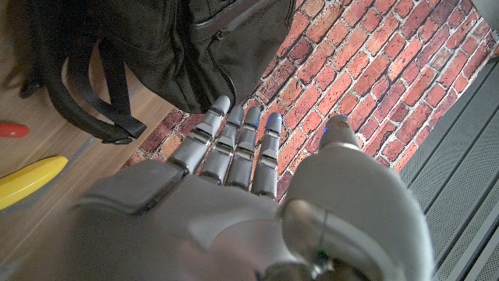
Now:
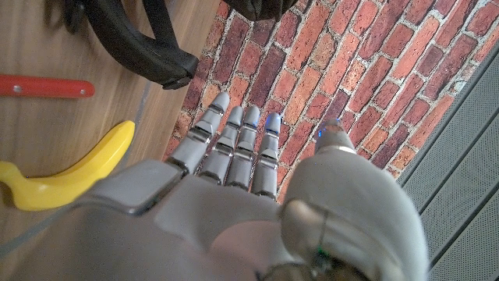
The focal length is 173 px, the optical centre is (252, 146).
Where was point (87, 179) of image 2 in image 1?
out of view
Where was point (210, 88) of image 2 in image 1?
[173, 138]
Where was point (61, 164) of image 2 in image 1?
out of view
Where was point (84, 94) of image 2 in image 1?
[14, 135]
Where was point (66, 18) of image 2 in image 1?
[23, 85]
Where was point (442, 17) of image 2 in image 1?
[365, 140]
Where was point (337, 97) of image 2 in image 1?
[284, 177]
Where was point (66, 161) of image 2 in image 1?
out of view
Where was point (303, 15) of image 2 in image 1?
[265, 106]
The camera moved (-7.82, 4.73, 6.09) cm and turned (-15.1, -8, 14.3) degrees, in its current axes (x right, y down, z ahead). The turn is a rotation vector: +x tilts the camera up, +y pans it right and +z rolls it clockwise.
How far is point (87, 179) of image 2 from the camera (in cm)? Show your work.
Match in image 1: out of view, so can't triangulate
Estimated depth ≈ 23.6 cm
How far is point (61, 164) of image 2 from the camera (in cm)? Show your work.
Match in image 1: out of view, so can't triangulate
Estimated depth ≈ 22.1 cm
